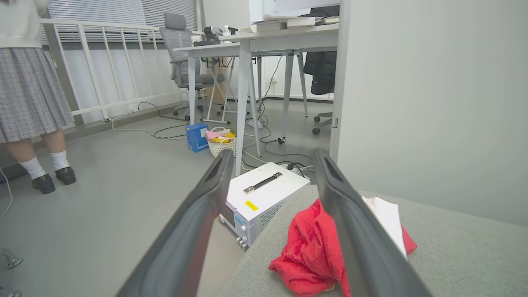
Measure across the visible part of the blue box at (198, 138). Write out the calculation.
Physical size ≈ 21.3 cm
Endpoints: (195, 123), (201, 150)
Size in the image = √((201 - 195)² + (150 - 123)²) = 28 px
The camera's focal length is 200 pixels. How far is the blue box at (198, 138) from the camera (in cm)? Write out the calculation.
Depth = focal length × physical size / size in the image = 200 × 21.3 / 28 = 152.1 cm
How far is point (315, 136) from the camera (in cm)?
173.0
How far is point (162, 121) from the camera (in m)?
2.43
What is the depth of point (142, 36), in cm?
228.0
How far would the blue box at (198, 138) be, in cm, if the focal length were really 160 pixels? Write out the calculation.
Depth = focal length × physical size / size in the image = 160 × 21.3 / 28 = 121.7 cm
